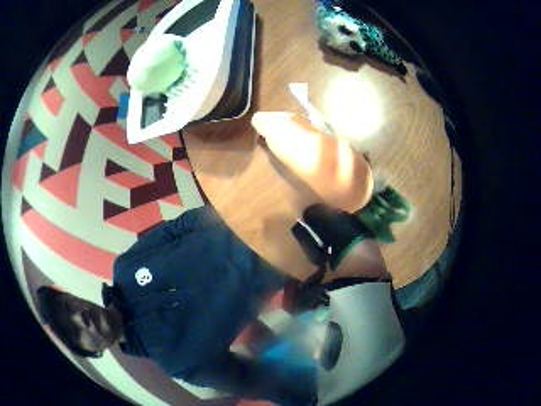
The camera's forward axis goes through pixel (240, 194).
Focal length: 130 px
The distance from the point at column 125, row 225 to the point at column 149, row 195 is 16.5 inches.
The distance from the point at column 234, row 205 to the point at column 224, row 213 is 1.4 inches.
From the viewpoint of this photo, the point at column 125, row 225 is 36.5 inches away.
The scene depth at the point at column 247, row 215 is 9.3 inches.
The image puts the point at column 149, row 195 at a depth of 48.8 inches.
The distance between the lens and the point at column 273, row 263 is 8.9 inches.
